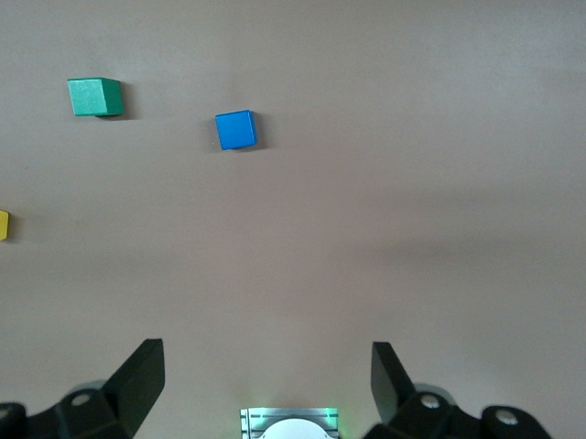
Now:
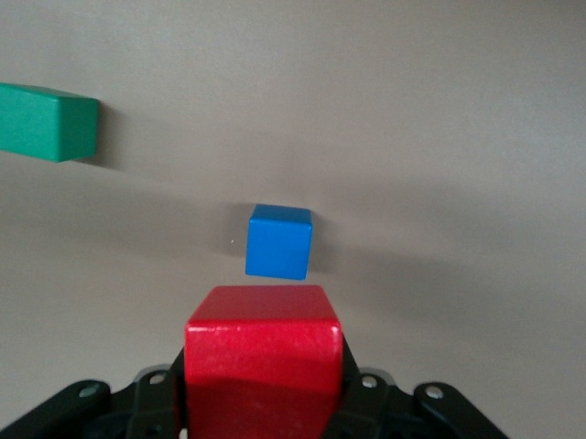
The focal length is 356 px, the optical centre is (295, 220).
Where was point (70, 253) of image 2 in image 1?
[123, 179]
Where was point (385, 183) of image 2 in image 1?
[289, 82]
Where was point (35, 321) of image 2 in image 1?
[112, 230]
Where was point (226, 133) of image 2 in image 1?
[192, 79]
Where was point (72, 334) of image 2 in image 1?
[136, 233]
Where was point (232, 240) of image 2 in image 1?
[213, 143]
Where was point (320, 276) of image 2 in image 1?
[270, 151]
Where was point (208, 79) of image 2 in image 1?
[174, 51]
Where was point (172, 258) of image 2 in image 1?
[182, 164]
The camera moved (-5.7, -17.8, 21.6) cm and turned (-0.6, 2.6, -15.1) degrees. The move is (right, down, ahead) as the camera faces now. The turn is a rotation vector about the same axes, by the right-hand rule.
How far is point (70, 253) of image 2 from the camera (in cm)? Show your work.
Same point in image 1: (123, 179)
Lens distortion: small
Corrected for the turn = (123, 179) rotated by (0.6, -2.6, 15.1) degrees = (120, 128)
Parallax in y = 128 - 253 = -125 px
Pixels from centre = 128 - 220 = -92 px
Depth = (focal length × move down - pixels from centre × move ahead) / parallax = (356 × (-17.8) - (-92) × 21.6) / (-125) = (-6336.8 - (-1987.2)) / (-125) = -4349.6 / (-125) = 34.8 cm
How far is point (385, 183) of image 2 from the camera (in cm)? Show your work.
Same point in image 1: (289, 82)
Lens distortion: small
Corrected for the turn = (289, 82) rotated by (0.6, -2.6, 15.1) degrees = (310, 79)
Parallax in y = 79 - 183 = -104 px
Pixels from centre = 79 - 220 = -141 px
Depth = (focal length × move down - pixels from centre × move ahead) / parallax = (356 × (-17.8) - (-141) × 21.6) / (-104) = (-6336.8 - (-3045.6)) / (-104) = -3291.2 / (-104) = 31.6 cm
